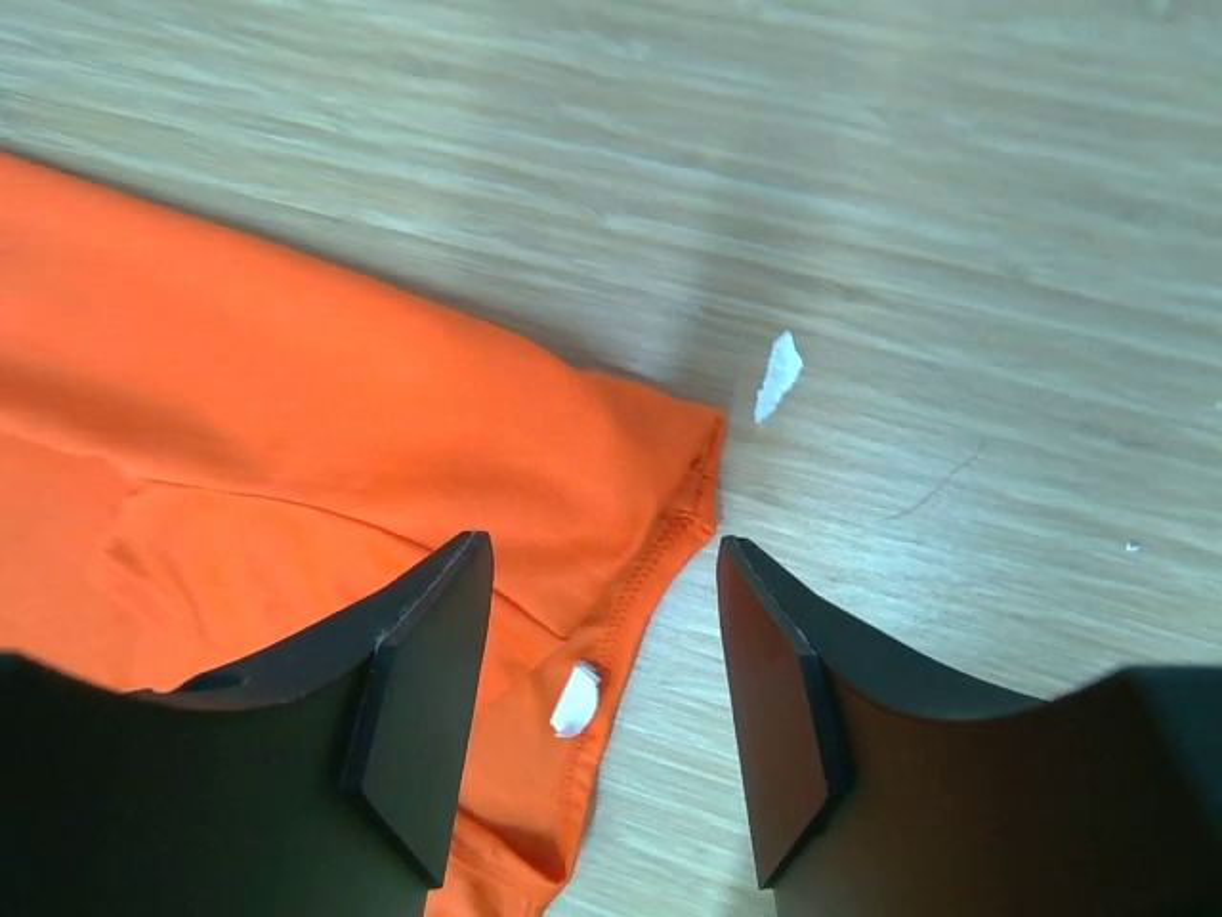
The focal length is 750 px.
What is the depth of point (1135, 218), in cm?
20.8
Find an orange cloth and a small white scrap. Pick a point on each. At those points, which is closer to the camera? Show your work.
Orange cloth: pixel (249, 428), depth ≈ 27.7 cm
Small white scrap: pixel (787, 363), depth ≈ 23.5 cm
Compare the depths: 23.5 < 27.7
Answer: small white scrap
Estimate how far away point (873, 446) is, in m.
0.23
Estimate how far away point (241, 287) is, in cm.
26.9
